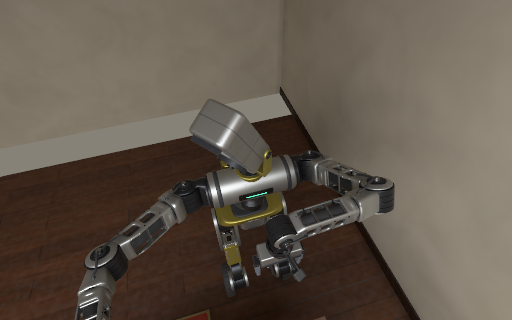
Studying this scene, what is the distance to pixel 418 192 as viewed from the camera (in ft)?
4.623

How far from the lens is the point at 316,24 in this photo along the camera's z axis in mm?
2041

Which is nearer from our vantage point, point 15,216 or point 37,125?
point 15,216

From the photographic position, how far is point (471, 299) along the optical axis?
1.238 meters

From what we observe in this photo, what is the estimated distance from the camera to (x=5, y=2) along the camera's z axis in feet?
6.546

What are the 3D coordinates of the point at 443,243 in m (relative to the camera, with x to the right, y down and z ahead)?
(0.887, 0.395, 1.324)

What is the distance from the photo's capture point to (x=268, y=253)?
0.707 metres

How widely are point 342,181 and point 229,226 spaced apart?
0.565 m

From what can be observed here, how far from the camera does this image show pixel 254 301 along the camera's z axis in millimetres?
1807

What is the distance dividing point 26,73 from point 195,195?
7.990 feet

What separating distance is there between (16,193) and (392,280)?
307.1cm

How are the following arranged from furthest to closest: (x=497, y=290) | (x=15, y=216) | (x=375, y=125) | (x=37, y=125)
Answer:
(x=37, y=125) > (x=15, y=216) > (x=375, y=125) > (x=497, y=290)

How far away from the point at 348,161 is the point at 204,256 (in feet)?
4.103

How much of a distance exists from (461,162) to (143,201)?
2.170 meters

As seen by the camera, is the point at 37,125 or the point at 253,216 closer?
the point at 253,216

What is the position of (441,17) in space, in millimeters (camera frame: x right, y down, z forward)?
(708, -544, 1068)

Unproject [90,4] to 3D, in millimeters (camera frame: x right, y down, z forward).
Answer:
(-1267, -1191, 2143)

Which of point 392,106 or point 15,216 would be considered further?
point 15,216

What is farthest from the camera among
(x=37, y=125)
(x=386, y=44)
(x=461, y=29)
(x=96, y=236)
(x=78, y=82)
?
(x=37, y=125)

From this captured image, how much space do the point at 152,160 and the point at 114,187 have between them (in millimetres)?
401

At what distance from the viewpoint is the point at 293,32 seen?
248.6cm

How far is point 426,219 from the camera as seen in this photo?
1398mm

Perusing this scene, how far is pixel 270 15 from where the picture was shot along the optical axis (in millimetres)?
2586
